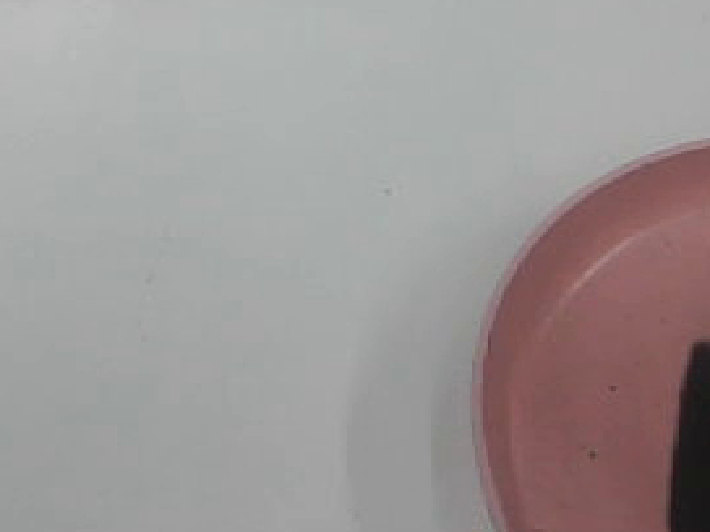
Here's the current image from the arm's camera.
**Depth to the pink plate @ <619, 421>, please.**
0.374 m.

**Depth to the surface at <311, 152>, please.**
0.450 m.

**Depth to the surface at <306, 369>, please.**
0.398 m.

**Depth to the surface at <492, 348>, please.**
0.369 m.

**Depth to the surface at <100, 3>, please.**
0.504 m.

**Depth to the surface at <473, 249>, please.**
0.423 m.

